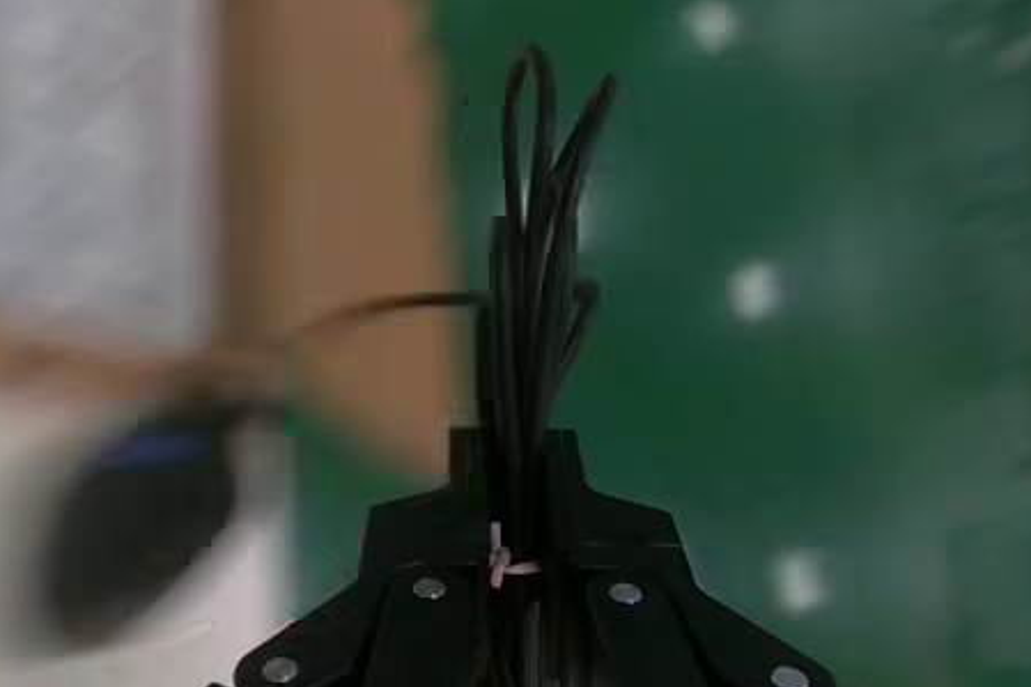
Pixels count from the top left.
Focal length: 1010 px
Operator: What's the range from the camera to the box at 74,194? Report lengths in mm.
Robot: 414 millimetres
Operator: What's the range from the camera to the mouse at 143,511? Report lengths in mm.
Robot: 403 millimetres
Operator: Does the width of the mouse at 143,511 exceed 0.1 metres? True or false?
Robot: false
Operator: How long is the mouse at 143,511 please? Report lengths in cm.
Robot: 11.7 centimetres
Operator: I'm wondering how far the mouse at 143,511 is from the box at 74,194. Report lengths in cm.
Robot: 13.5 centimetres
